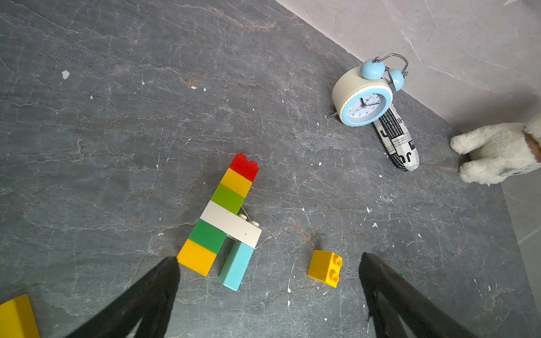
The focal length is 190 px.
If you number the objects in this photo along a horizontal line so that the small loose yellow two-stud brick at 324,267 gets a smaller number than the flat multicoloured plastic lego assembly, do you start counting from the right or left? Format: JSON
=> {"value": "right"}
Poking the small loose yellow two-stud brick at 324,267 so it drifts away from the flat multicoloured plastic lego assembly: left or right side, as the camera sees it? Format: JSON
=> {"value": "left"}
